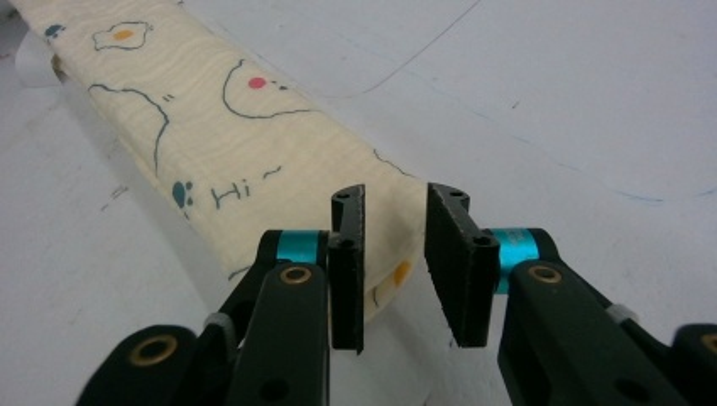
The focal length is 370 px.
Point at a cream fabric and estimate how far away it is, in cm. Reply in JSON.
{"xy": [247, 158], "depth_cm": 13.8}
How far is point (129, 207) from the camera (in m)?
0.169
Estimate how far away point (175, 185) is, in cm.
13.5
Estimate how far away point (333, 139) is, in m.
0.137
